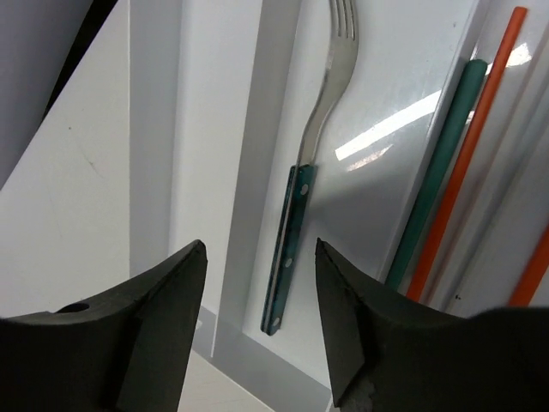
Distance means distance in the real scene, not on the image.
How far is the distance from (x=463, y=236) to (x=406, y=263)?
0.093 feet

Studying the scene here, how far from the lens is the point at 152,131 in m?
0.209

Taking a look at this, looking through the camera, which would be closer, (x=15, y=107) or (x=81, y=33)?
(x=81, y=33)

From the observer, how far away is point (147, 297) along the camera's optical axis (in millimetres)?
84

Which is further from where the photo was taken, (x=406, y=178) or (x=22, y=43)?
(x=22, y=43)

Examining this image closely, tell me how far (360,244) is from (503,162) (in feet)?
0.238

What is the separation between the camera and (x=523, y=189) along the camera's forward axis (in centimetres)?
13.2

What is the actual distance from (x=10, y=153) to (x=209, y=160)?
284 mm

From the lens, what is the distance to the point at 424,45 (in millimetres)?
136

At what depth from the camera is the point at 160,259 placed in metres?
0.256

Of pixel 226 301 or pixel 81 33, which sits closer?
pixel 226 301

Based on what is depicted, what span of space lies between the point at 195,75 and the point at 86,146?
0.145 m

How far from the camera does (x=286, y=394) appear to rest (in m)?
0.204

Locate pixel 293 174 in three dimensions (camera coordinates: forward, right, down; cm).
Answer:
(17.8, 1.0, -1.9)

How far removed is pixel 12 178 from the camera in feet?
1.269

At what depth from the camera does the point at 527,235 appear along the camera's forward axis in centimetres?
13.5

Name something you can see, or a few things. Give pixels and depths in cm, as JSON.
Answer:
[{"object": "green chopstick", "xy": [437, 172], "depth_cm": 14.4}, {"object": "teal-handled fork", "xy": [296, 218], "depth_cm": 18.6}]

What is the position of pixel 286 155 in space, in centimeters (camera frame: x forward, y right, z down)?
(18.5, 0.7, -3.0)
